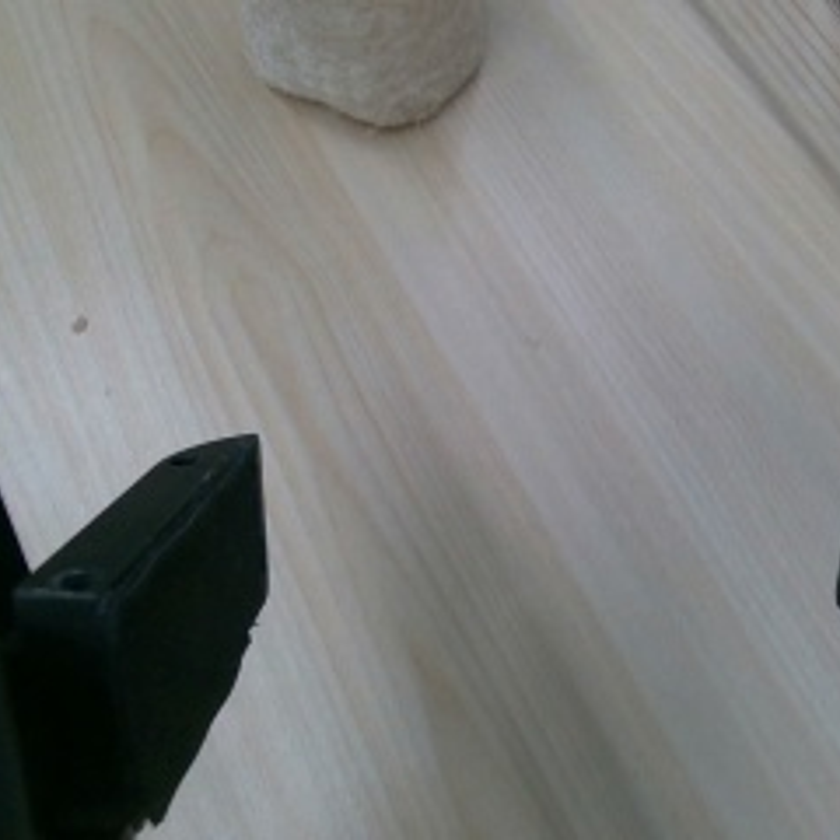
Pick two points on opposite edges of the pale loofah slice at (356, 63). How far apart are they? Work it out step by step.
True span ~ 6.0 cm
Opposite edges: (253, 63), (477, 63)
Apparent span = 477 - 253 = 224 px
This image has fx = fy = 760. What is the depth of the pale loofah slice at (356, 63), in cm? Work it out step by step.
Depth = focal length * true span / apparent span = 760 * 6.0 / 224 = 20.4 cm
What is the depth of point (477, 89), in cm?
21.0
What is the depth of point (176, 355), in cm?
18.7
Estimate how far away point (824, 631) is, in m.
0.172
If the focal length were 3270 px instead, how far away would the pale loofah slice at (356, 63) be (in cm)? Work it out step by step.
Depth = focal length * true span / apparent span = 3270 * 6.0 / 224 = 87.6 cm
